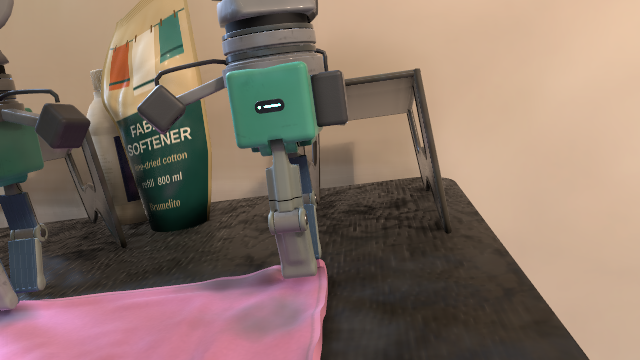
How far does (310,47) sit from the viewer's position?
36.2 cm

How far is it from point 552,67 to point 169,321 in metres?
0.57

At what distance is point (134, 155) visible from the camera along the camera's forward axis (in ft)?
1.97

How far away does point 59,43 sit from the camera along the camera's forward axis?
2.438ft

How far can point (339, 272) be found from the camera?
0.42 metres

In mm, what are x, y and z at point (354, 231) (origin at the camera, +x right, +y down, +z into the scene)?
(32, 48, 513)

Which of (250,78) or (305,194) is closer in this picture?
(250,78)

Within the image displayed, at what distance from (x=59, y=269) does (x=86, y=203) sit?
0.599 feet

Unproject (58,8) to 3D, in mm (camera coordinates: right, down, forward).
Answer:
(-349, -229, 733)

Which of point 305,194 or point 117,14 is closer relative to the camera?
point 305,194

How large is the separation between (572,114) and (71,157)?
64.3 centimetres

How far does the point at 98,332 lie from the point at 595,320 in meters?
0.68

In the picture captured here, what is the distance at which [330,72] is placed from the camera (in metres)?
0.36

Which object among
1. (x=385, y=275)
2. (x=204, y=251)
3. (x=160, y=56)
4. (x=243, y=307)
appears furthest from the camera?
(x=160, y=56)

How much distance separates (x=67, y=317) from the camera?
0.40 metres

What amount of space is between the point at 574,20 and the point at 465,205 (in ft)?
1.04

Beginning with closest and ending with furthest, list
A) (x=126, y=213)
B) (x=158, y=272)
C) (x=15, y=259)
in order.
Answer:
(x=15, y=259) → (x=158, y=272) → (x=126, y=213)

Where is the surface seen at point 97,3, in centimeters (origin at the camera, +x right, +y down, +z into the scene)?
(-29.5, -23.4, 72.8)

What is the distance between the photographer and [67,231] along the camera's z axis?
681mm

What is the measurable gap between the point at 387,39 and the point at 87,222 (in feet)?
1.49

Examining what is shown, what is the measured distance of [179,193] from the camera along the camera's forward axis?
59.6 cm

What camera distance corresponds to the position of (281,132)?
1.145 feet

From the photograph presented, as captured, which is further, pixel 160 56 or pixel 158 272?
pixel 160 56
